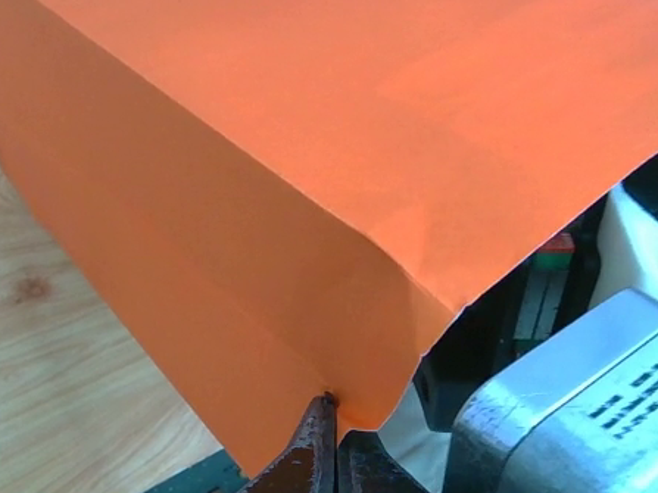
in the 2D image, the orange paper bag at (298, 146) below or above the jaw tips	above
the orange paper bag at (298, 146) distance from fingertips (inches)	2.4
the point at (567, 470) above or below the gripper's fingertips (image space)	below
